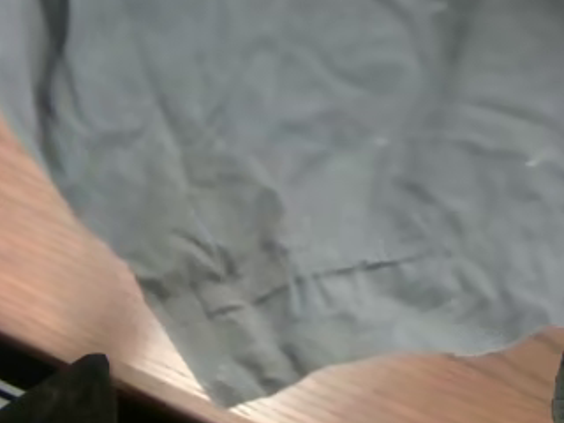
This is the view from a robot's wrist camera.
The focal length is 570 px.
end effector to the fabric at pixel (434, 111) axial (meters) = 0.119
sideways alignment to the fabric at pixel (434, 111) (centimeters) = 3.5 right
